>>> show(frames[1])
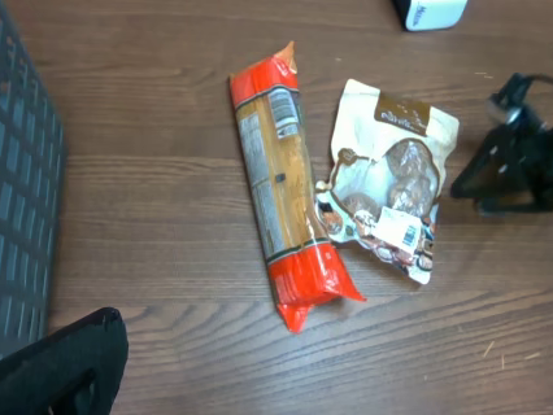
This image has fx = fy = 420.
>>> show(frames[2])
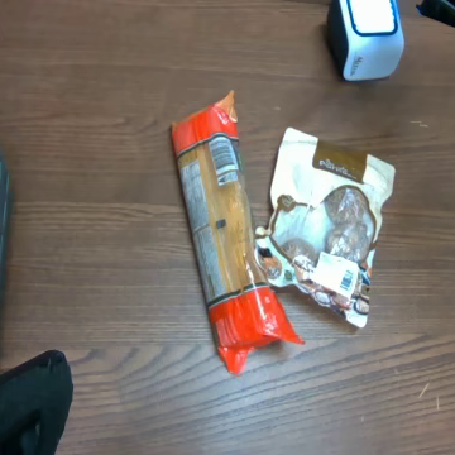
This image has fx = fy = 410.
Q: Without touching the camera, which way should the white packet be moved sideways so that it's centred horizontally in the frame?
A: left
